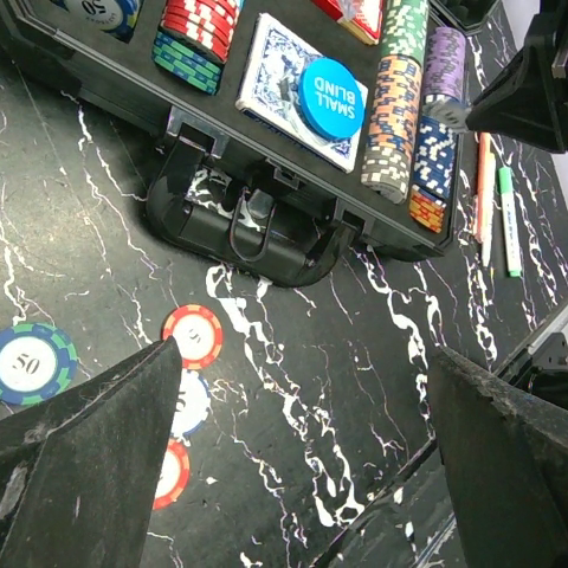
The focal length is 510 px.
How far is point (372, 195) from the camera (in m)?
0.359
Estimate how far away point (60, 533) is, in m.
0.078
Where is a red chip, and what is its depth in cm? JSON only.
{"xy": [175, 468], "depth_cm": 29.8}
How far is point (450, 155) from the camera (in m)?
0.404
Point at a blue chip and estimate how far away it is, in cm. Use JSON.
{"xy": [333, 105], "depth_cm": 31.2}
